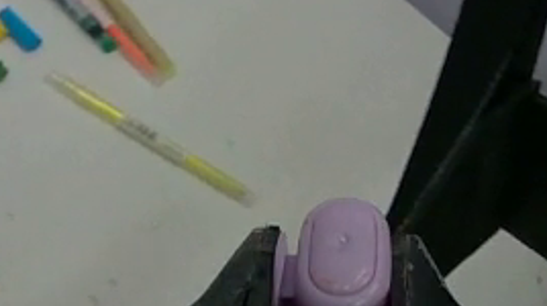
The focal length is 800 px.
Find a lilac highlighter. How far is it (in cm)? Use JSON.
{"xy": [329, 286], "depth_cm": 11.2}
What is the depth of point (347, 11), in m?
0.728
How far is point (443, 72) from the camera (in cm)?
20.3
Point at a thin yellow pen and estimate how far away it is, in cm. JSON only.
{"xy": [62, 82], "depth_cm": 49.9}
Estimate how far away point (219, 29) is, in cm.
61.7
